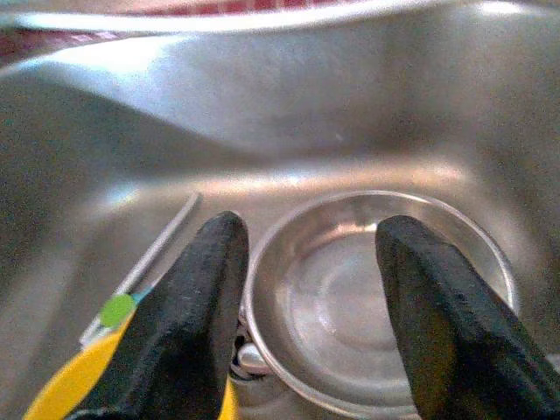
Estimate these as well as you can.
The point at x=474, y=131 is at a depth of 9.8 in.
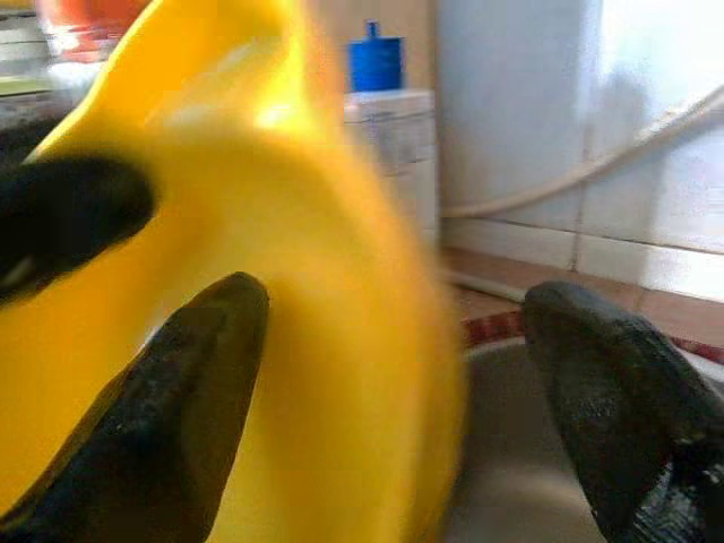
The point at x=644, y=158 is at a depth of 13.0 in.
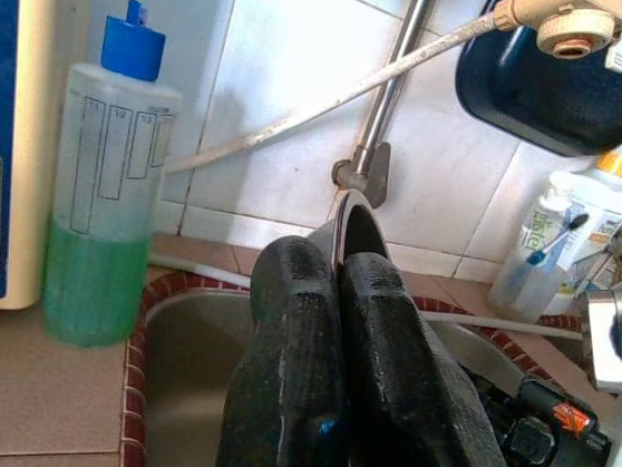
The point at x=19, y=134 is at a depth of 9.0 in.
